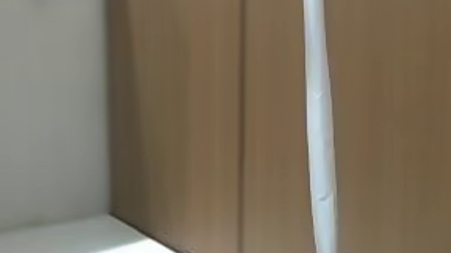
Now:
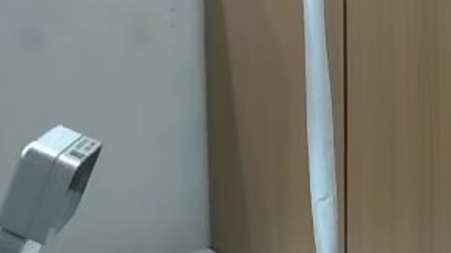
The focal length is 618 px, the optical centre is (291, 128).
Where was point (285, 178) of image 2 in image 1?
[185, 144]
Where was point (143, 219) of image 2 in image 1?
[41, 185]
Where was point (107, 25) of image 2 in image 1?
out of view
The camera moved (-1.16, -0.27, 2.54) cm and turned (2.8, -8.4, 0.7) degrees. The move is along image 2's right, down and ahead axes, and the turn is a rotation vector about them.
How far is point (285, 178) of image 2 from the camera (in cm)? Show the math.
In image 1: (185, 144)
Lens distortion: small
Corrected for the turn = (185, 144) rotated by (-2.8, 8.4, -0.7) degrees = (277, 175)
Parallax in x = 277 - 285 = -8 px, too small to triangulate
Estimated depth ≈ 80.0 cm
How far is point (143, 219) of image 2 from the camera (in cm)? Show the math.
In image 1: (41, 185)
Lens distortion: small
Corrected for the turn = (41, 185) rotated by (-2.8, 8.4, -0.7) degrees = (141, 215)
Parallax in y = 215 - 219 = -4 px, too small to triangulate
Estimated depth ≈ 93.7 cm
